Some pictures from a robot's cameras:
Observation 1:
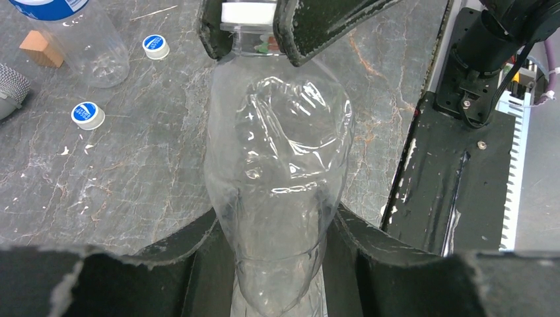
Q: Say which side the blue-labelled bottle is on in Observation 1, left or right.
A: left
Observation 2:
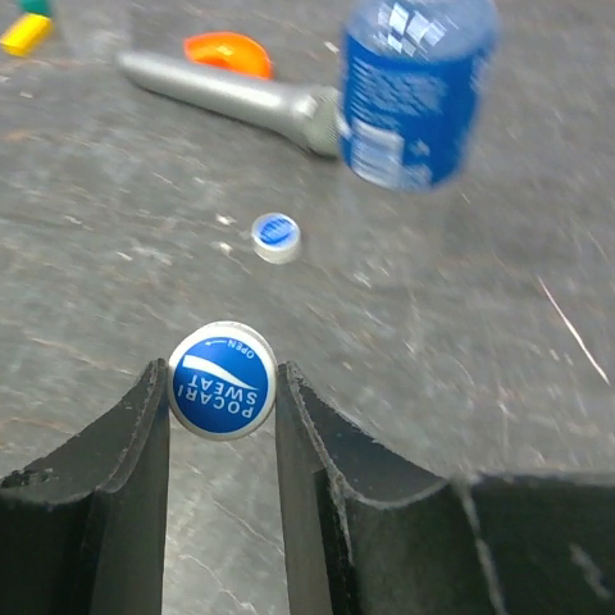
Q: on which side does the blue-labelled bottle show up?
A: right
